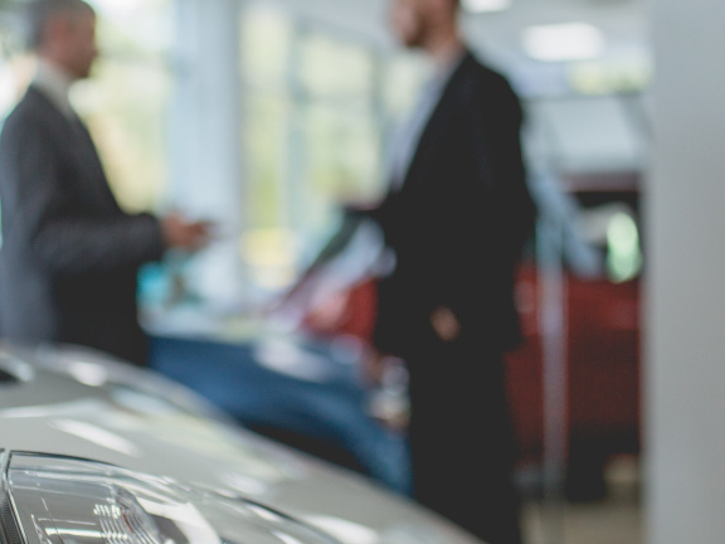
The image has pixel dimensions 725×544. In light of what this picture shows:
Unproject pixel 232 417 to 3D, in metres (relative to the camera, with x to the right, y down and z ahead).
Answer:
(-0.35, 0.39, 3.31)

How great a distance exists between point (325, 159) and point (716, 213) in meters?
12.5

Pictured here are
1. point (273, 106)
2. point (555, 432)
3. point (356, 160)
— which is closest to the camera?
point (555, 432)

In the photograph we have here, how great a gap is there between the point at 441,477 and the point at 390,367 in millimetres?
1822

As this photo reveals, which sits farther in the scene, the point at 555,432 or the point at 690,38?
the point at 555,432

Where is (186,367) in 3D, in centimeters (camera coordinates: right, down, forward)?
(-47, 26, 332)

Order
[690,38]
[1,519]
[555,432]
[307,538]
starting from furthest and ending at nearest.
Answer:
[555,432]
[690,38]
[307,538]
[1,519]

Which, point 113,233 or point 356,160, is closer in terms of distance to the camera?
point 113,233

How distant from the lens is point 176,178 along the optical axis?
40.6ft

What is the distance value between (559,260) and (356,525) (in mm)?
4306

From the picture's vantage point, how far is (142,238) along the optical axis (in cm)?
273

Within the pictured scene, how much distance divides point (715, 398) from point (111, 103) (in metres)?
8.84

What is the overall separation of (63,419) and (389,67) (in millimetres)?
16160

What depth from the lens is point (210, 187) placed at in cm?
1234

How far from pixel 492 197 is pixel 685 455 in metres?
0.95

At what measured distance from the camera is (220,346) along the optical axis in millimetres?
3387

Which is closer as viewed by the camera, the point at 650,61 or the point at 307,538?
the point at 307,538

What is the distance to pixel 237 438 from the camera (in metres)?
1.65

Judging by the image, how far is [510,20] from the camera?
45.7ft

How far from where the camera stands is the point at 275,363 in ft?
11.2

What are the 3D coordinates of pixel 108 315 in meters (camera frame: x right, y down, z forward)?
(-0.60, 0.10, 2.87)

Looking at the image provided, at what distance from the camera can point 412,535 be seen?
1525 mm

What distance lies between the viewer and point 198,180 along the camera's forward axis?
40.6 ft
